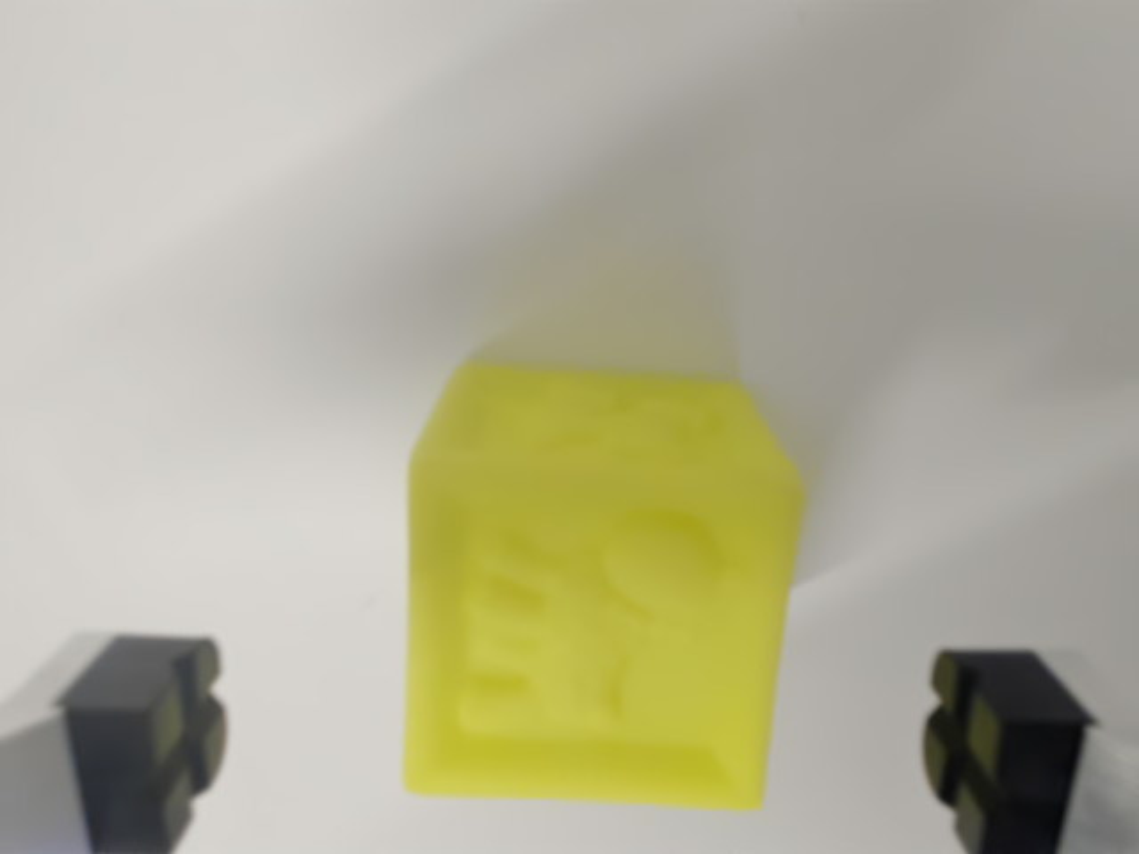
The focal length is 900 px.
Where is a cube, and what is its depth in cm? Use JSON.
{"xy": [607, 516], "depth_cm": 12.1}
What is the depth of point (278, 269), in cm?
16.4
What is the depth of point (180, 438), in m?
0.173
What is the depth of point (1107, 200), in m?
0.160
